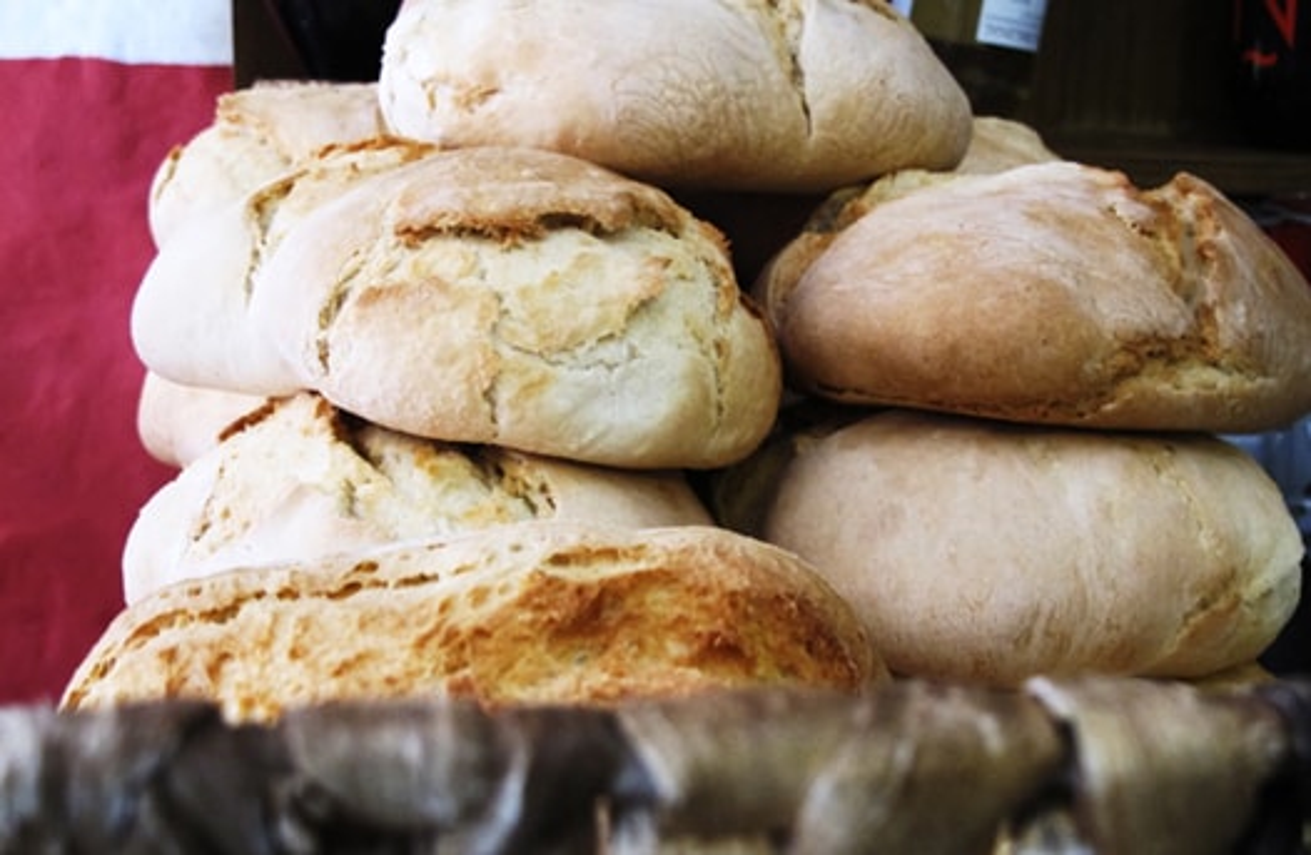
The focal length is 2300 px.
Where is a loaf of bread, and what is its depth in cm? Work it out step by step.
Location: (489, 626)
Endpoints: (93, 649), (848, 611)
Size in pixels = sqrt((848 - 93)**2 + (649 - 611)**2) = 756 px
True size ~ 26.5 cm
Depth = focal length * true size / size in pixels = 2300 * 26.5 / 756 = 80.6 cm
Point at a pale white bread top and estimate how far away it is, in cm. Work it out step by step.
Location: (362, 494)
Endpoints: (138, 514), (681, 479)
Size in pixels = sqrt((681 - 138)**2 + (514 - 479)**2) = 544 px
True size ~ 23.5 cm
Depth = focal length * true size / size in pixels = 2300 * 23.5 / 544 = 99.4 cm
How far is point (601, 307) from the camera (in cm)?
98.0
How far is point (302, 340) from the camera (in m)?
0.99
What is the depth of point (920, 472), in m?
1.05
